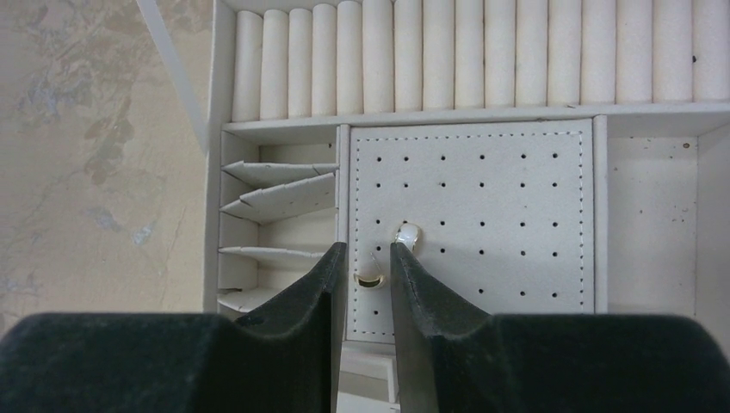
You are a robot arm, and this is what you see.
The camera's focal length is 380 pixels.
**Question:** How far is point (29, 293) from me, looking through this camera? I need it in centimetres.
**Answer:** 30.9cm.

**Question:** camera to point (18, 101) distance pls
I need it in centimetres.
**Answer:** 31.9cm.

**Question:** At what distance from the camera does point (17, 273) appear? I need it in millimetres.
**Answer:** 313mm.

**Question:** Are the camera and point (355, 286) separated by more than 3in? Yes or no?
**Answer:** Yes.

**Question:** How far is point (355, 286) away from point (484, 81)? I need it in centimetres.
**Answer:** 10.8cm.

